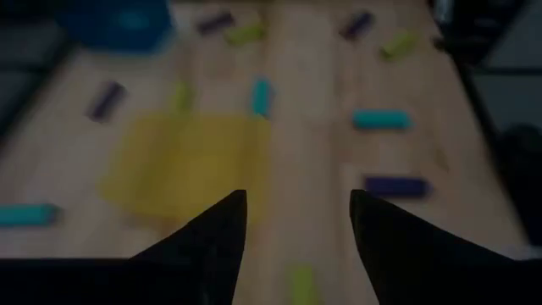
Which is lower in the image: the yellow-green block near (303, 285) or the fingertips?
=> In the image, the yellow-green block near (303, 285) appears lower than the fingertips.
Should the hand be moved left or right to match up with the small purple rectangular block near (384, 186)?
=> right
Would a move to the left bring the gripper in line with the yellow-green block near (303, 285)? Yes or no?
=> No.
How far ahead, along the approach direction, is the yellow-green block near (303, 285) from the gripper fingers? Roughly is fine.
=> It's 0.13 metres.
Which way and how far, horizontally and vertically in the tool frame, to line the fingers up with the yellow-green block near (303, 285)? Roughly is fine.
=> The alignment correction needed for the yellow-green block near (303, 285) in the end effector's frame is 0.02 metres to the right and 0.17 metres down.
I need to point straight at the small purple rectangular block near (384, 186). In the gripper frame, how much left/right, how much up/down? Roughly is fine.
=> You'd move 0.13 metres to the right and 0.10 metres down.
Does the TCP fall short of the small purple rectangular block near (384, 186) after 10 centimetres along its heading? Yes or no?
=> Yes.
